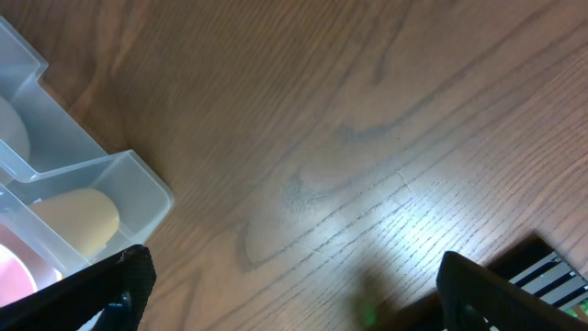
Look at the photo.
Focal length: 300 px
<question>distance gripper fingertips→the pink bowl at column 16, row 283? No need to be exact.</question>
<answer>22 cm</answer>
